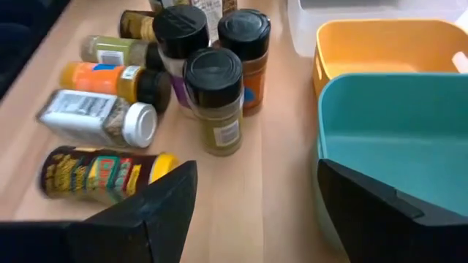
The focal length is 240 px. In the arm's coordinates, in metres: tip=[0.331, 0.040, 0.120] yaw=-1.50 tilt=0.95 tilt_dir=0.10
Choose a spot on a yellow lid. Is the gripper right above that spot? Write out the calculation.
Yellow lid: at (166, 163)
Where the gripper would land: (250, 231)
Gap right in the picture ≈ -0.071 m
Gap up in the picture ≈ 0.044 m
Picture right, in the arm's axes = (cos(yaw), sin(yaw)) = (cos(-1.50), sin(-1.50)) = (0.071, -0.997)
Picture up, in the arm's axes = (-sin(yaw), cos(yaw)) = (0.997, 0.071)
Move = gap right * picture right + gap up * picture up = -0.071 * (0.071, -0.997) + 0.044 * (0.997, 0.071) = (0.039, 0.074) m
New position = tip + move = (0.331, 0.040) + (0.039, 0.074) = (0.370, 0.114) m
Distance to move = sqrt(0.039^2 + 0.074^2) = 0.084 m
Lined up (within 0.02 m)? 0.084 >= 0.02, so no
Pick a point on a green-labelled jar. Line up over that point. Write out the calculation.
Green-labelled jar: at (213, 64)
Where the gripper would land: (250, 231)
Gap right in the picture ≈ -0.026 m
Gap up in the picture ≈ 0.090 m
Picture right, in the arm's axes = (cos(yaw), sin(yaw)) = (cos(-1.50), sin(-1.50)) = (0.071, -0.997)
Picture up, in the arm's axes = (-sin(yaw), cos(yaw)) = (0.997, 0.071)
Move = gap right * picture right + gap up * picture up = -0.026 * (0.071, -0.997) + 0.090 * (0.997, 0.071) = (0.088, 0.032) m
New position = tip + move = (0.331, 0.040) + (0.088, 0.032) = (0.419, 0.072) m
Distance to move = sqrt(0.088^2 + 0.032^2) = 0.094 m
Already lined up (within 0.02 m)? 0.094 >= 0.02, so no
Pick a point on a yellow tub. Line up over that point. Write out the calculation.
Yellow tub: at (371, 44)
Where the gripper would land: (250, 231)
Gap right in the picture ≈ 0.152 m
Gap up in the picture ≈ 0.201 m
Picture right, in the arm's axes = (cos(yaw), sin(yaw)) = (cos(-1.50), sin(-1.50)) = (0.071, -0.997)
Picture up, in the arm's axes = (-sin(yaw), cos(yaw)) = (0.997, 0.071)
Move = gap right * picture right + gap up * picture up = 0.152 * (0.071, -0.997) + 0.201 * (0.997, 0.071) = (0.211, -0.137) m
New position = tip + move = (0.331, 0.040) + (0.211, -0.137) = (0.542, -0.097) m
Distance to move = sqrt(0.211^2 + (-0.137)^2) = 0.252 m
Already lined up (within 0.02 m)? 0.252 >= 0.02, so no
